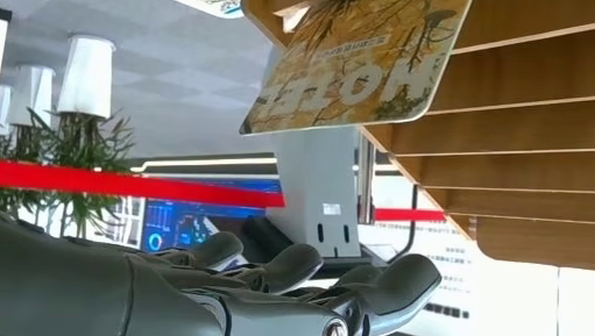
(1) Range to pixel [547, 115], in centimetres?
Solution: around 17 cm
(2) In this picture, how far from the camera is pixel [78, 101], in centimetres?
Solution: around 278 cm
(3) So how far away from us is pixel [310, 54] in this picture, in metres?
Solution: around 0.13 m
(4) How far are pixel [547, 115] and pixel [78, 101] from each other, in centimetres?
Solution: around 293 cm
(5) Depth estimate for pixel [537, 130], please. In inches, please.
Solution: around 7 in
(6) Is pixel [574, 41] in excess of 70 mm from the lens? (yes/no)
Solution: yes
